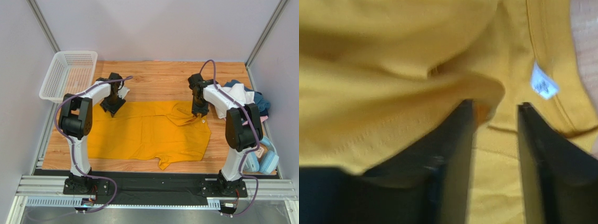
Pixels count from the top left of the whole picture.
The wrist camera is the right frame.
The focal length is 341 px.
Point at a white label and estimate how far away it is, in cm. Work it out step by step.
Location: (545, 84)
Edges: (531, 72), (553, 96)
Apparent span = √((553 − 531)² + (96 − 72)²) = 33 px
True span ≈ 1.7 cm
Depth = focal length × true span ÷ apparent span = 341 × 1.7 ÷ 33 = 17.6 cm
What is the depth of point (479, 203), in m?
0.259
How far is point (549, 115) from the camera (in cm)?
21.6
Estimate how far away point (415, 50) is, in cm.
16.6
